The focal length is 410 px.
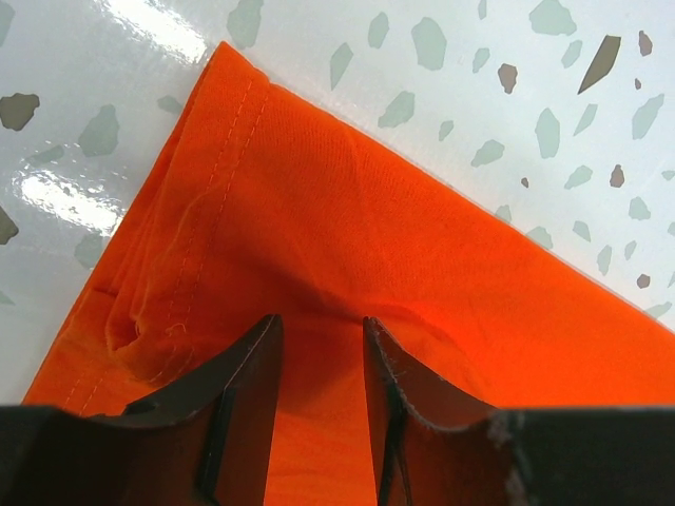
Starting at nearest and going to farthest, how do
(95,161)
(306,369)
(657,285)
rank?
1. (95,161)
2. (306,369)
3. (657,285)

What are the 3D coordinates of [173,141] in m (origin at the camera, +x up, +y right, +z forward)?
(0.037, -0.055, 0.131)

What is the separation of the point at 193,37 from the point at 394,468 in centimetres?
13.0

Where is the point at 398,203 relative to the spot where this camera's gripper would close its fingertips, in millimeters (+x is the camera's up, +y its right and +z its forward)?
(45, 29, 13)

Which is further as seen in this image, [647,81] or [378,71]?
[647,81]

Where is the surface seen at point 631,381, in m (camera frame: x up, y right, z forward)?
(-0.073, 0.167, 0.237)

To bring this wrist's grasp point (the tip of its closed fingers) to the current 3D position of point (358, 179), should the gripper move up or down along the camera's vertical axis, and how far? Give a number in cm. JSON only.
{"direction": "up", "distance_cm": 5.3}

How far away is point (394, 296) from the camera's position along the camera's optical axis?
0.17 meters

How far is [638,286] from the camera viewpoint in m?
0.22

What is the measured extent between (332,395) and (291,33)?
0.14 metres

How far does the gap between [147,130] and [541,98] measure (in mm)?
150

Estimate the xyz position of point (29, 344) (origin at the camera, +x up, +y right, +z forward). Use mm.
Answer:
(-30, -107, 138)

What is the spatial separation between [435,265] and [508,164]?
0.171 feet

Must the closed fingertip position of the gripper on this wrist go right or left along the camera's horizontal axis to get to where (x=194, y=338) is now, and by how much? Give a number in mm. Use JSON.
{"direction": "left", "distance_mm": 48}

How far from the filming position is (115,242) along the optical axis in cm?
13.5

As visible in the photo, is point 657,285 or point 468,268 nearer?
point 468,268

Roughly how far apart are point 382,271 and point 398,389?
8.8 centimetres

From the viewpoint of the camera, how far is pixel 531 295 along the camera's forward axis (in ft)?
0.63

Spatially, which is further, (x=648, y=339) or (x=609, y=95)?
(x=648, y=339)

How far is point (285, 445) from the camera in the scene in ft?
0.60

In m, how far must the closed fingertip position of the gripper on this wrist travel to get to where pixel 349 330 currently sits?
0.03

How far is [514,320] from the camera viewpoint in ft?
0.64

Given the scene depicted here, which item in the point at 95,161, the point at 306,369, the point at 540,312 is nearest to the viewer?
the point at 95,161

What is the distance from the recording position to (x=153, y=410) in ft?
0.22

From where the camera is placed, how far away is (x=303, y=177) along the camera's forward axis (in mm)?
147

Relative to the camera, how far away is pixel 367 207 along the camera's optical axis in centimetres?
15.8

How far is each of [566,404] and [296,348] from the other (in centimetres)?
16.1
